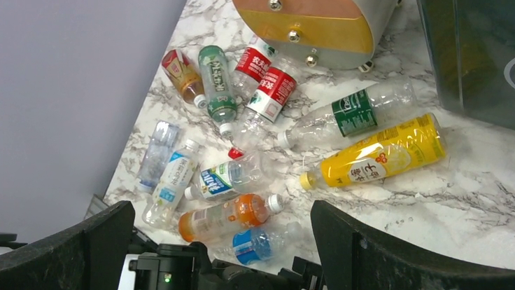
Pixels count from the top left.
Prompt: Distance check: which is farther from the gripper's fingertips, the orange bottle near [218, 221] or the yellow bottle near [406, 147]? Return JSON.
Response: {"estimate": "orange bottle"}

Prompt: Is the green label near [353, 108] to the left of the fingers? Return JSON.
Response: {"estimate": false}

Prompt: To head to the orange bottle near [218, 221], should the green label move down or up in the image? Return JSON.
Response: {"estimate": "down"}

